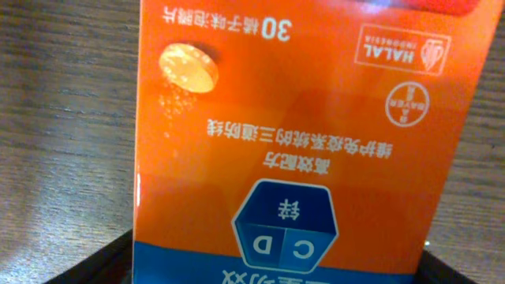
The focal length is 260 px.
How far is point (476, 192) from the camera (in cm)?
9.5
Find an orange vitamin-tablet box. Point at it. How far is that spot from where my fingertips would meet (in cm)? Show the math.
Where the fingertips would meet: pixel (249, 235), depth: about 9.5 cm
Orange vitamin-tablet box: pixel (305, 94), depth: about 4.9 cm
Forward = object depth - fingertip depth = 4.9 - 9.5 = -4.6 cm
Right of the fingertips: about 1.1 cm
Down from the fingertips: about -4.4 cm
Distance = sqrt(forward^2 + right^2 + down^2) = sqrt((-4.6)^2 + 1.1^2 + (-4.4)^2) = 6.5 cm
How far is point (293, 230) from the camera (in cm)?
5.5
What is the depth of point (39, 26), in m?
0.08
